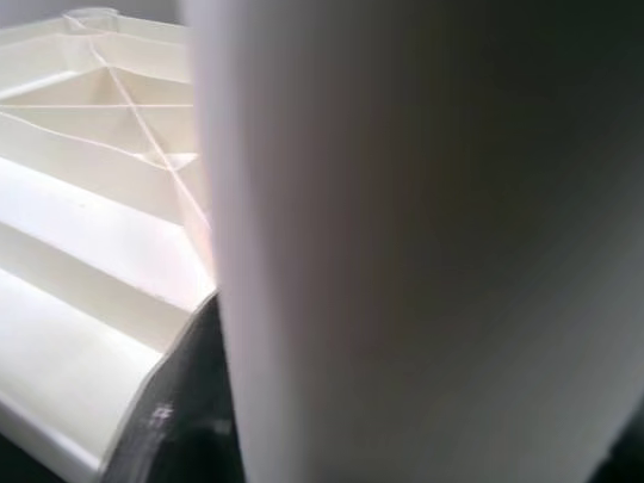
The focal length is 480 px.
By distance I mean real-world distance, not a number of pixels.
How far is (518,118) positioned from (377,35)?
0.049ft

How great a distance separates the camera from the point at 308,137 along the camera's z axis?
0.051 m

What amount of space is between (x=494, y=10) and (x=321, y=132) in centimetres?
2.0

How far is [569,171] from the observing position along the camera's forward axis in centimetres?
4.5

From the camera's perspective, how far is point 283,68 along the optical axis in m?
0.049

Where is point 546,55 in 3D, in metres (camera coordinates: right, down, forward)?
(0.019, -0.016, 0.040)

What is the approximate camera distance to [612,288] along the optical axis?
0.172ft

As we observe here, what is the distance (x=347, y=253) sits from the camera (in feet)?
0.174

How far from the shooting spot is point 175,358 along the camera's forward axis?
0.065 m

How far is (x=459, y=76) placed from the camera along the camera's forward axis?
0.141 ft

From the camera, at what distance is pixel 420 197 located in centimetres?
4.8

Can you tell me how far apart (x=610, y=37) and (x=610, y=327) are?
1.30 inches

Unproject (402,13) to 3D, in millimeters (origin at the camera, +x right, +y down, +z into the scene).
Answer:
(7, -21, 43)

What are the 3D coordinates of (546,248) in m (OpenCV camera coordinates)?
(0.023, 0.001, 0.049)

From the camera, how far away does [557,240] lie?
0.158 feet

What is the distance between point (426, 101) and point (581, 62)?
0.044 feet

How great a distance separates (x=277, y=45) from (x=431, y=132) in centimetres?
1.8
